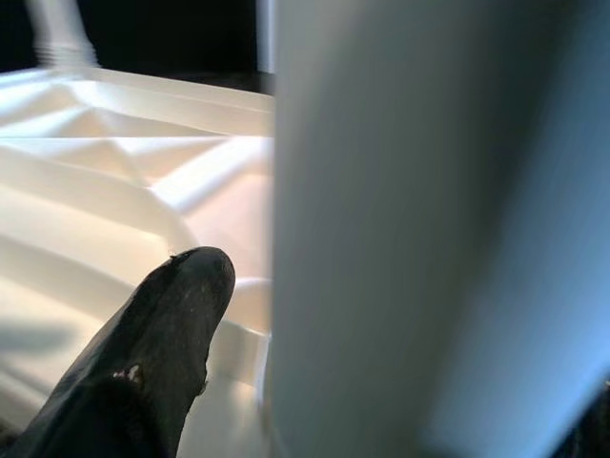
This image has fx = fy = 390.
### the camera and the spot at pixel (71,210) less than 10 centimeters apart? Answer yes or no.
no

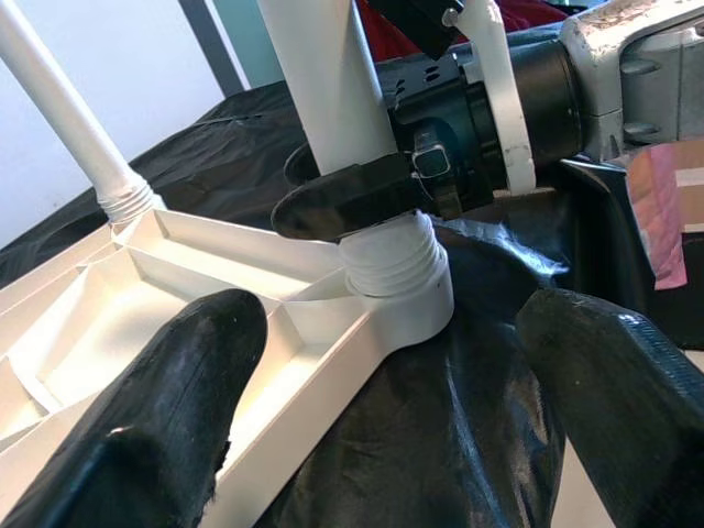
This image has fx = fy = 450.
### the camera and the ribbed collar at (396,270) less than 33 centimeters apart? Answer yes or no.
yes

